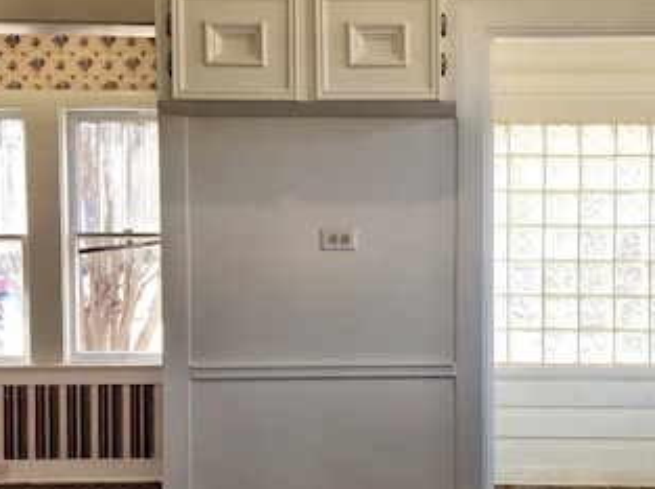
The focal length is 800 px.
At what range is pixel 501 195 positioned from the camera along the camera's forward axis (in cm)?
476

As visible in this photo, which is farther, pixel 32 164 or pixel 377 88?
pixel 32 164

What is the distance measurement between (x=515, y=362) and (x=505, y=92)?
5.28 feet

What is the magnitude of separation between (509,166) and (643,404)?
1631 millimetres

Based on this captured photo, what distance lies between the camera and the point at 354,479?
106 inches

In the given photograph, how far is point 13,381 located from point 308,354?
2966 mm

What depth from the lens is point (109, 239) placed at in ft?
16.8

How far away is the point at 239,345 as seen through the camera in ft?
9.03

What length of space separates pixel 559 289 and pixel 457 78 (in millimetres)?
2521

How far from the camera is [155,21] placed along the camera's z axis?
8.59ft

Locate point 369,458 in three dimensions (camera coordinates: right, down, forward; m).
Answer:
(0.14, 0.73, 2.69)

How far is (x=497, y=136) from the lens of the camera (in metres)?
4.77

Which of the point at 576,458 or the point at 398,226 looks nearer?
the point at 398,226

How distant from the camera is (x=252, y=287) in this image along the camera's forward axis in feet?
9.04

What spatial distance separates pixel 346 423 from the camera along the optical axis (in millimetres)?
2702

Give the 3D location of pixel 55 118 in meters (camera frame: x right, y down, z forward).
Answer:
(-1.59, -0.74, 5.07)

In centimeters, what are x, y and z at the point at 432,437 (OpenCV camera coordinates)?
(36, 66, 267)

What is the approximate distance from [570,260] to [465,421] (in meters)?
2.36

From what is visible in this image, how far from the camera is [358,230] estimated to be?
8.93 ft

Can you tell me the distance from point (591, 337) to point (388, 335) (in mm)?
2437

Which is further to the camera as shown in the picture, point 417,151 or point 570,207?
point 570,207
